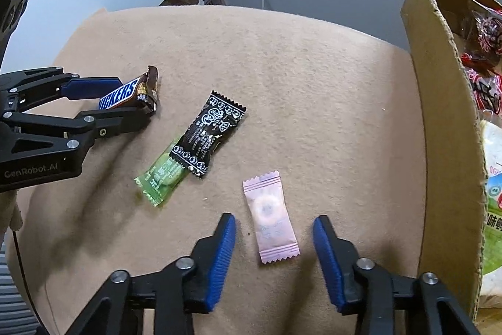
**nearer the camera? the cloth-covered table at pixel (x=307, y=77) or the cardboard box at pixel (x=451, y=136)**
The closer one is the cardboard box.

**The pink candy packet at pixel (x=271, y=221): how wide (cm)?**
Just about 2.0 cm.

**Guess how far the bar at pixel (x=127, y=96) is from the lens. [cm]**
That's 13.4 cm.

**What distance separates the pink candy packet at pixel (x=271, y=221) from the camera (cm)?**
Close to 12.1 cm.

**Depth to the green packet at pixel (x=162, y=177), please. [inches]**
Around 5.2 in.

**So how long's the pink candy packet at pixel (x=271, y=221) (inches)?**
It's about 1.9 in long.

